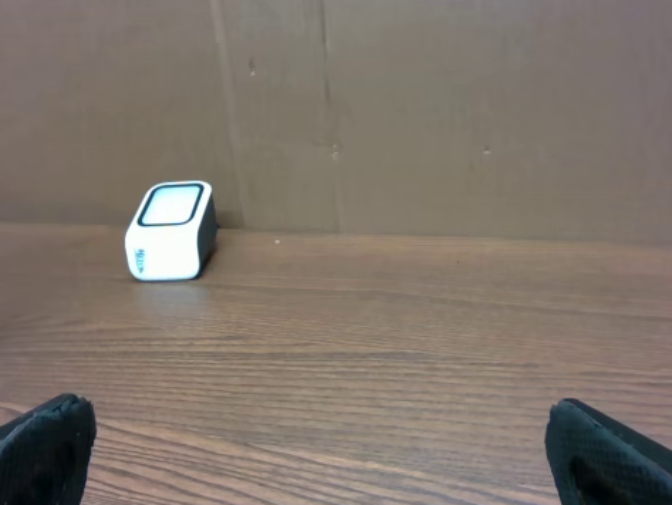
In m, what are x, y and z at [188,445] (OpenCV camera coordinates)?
(-0.106, 0.138, 0.327)

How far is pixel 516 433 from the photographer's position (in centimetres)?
32.0

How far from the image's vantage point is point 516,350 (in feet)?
1.306

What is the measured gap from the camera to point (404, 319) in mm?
452

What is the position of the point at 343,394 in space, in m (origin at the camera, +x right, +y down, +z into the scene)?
(0.005, 0.112, 0.365)

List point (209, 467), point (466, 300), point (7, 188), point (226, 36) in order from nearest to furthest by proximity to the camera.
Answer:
point (209, 467)
point (466, 300)
point (226, 36)
point (7, 188)

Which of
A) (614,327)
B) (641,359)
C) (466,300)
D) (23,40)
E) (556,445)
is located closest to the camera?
(556,445)

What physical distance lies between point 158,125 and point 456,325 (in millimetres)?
506

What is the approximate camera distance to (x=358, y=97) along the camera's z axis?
57.4cm

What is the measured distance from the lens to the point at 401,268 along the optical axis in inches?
21.56

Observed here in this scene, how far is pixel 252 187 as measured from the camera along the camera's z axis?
670mm

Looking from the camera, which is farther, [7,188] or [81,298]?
[7,188]

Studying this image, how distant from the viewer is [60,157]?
745 mm

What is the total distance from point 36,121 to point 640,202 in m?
0.874

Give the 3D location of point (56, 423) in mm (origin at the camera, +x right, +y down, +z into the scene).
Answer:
(-49, 30, 79)

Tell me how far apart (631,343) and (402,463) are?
0.777 feet

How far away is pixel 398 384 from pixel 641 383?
0.606ft

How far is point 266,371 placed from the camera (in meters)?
0.394

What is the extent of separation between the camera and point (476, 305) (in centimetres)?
46.7

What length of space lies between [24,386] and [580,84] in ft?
2.065

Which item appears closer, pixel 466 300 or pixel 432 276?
pixel 466 300

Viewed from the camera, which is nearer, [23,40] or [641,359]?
[641,359]

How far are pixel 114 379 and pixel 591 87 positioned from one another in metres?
0.566
